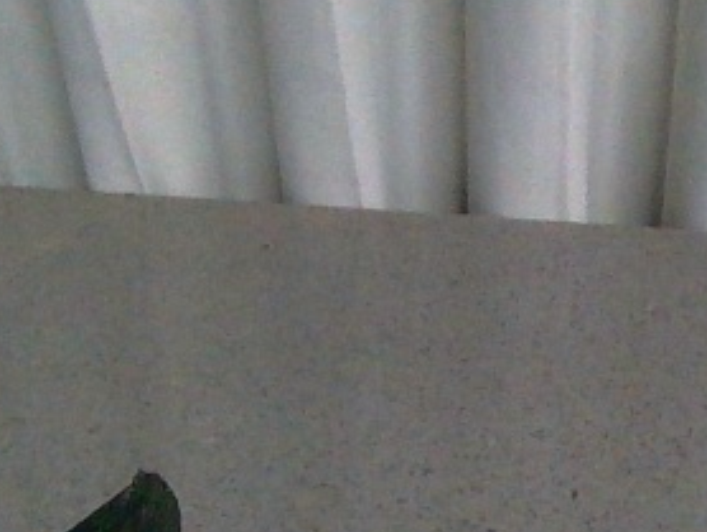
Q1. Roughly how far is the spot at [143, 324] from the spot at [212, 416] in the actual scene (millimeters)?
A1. The distance from the spot at [143, 324] to the spot at [212, 416] is 103 mm.

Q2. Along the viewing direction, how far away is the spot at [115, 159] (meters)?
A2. The spot at [115, 159] appears at a camera distance of 0.713 m.

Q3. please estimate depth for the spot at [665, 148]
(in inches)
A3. The spot at [665, 148] sits 25.6 in from the camera.

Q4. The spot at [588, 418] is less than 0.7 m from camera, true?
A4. Yes

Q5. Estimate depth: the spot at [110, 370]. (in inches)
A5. The distance between the lens and the spot at [110, 370] is 21.8 in.

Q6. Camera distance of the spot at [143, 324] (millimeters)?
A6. In camera coordinates, the spot at [143, 324] has a depth of 591 mm.

